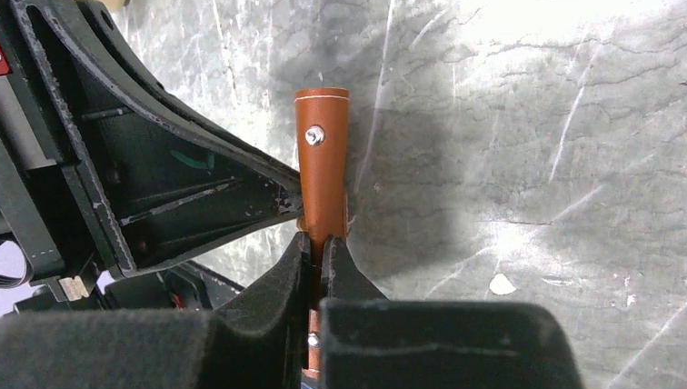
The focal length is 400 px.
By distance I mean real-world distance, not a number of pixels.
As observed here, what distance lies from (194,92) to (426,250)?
0.210 meters

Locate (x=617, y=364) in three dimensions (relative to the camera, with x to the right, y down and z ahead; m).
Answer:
(0.096, 0.059, 0.137)

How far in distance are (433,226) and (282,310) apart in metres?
0.109

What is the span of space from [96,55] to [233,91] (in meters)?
0.127

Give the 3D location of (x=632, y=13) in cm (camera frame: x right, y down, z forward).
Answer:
(7.7, -4.8, 10.5)

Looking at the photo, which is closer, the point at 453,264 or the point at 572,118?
the point at 572,118

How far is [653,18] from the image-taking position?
0.337ft

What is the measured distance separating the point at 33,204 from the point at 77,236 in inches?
0.88

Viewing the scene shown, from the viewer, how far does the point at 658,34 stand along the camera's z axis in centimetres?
10.3

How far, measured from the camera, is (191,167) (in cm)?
15.5

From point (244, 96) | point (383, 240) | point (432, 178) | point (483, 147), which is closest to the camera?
point (483, 147)

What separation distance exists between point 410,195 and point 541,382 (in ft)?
0.491

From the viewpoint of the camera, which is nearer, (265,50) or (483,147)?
(483,147)

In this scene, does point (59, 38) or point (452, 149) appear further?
point (452, 149)

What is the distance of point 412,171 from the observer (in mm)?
173

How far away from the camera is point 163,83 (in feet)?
1.053

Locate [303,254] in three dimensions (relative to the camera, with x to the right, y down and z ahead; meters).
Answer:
(-0.012, 0.019, 0.122)

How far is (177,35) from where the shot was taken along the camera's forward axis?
28.0 cm

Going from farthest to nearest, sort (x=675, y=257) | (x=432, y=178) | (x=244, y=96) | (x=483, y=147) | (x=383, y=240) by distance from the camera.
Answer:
(x=244, y=96) → (x=383, y=240) → (x=432, y=178) → (x=483, y=147) → (x=675, y=257)

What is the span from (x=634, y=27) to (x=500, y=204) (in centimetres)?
6.8

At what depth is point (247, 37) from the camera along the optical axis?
22.4cm

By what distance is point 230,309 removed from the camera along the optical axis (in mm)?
79

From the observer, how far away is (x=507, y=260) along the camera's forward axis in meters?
0.154
